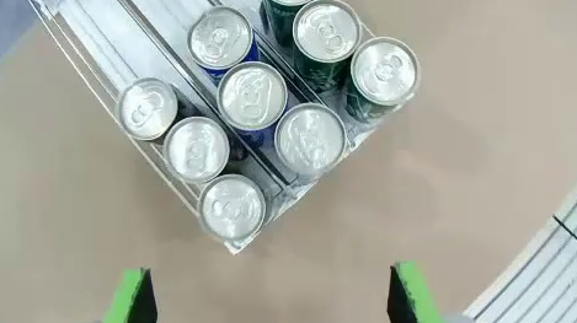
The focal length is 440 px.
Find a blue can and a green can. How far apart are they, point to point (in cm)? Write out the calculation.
Blue can: at (223, 43), depth ~ 32.8 cm
Green can: at (384, 80), depth ~ 31.5 cm
Offset in the image plane ~ 12.3 cm
Depth offset = 32.8 - 31.5 = 1.3 cm
Straight-line distance = sqrt(offset in the image plane**2 + depth offset**2) = sqrt(12.3**2 + 1.3**2) = 12.4 cm
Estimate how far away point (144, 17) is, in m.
0.481
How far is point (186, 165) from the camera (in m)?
0.336
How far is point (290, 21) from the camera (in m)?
0.356
